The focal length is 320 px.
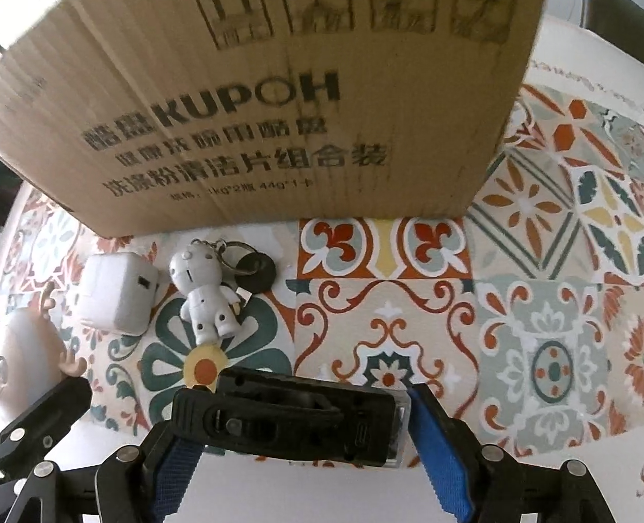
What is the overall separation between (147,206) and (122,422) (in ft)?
0.410

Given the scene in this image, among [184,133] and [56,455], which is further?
[56,455]

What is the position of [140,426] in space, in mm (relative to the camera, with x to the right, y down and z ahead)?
(-102, 89, 140)

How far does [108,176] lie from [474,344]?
19.4cm

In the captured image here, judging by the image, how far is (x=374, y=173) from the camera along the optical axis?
0.427ft

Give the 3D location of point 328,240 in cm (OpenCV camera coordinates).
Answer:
(0.3, -1.1, 16.8)

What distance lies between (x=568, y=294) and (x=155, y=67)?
0.215 meters

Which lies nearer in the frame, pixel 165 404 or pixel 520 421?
pixel 520 421

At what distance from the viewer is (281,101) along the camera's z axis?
0.095 m

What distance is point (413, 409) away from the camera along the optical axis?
10.3 centimetres

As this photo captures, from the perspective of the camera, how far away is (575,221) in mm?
158

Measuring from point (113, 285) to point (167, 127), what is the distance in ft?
0.307

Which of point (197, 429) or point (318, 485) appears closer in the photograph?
point (197, 429)

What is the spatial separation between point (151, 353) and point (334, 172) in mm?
137

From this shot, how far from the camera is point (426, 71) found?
0.080 meters

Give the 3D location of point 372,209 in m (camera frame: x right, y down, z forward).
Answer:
(0.025, -0.027, 0.159)

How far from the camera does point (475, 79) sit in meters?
0.079

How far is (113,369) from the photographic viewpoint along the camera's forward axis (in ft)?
0.509

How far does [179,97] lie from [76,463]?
223 millimetres

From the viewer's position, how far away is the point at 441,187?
0.135 meters

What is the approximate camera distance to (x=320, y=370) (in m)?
0.143

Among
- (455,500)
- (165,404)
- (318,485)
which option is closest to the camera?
(455,500)

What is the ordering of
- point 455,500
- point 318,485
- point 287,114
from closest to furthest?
point 455,500 < point 287,114 < point 318,485
